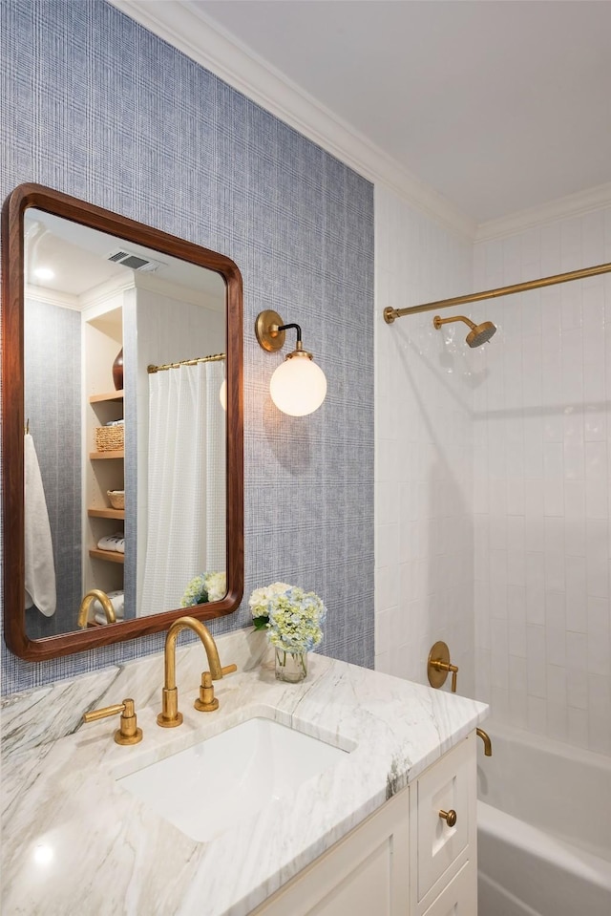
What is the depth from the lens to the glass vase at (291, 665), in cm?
141.9
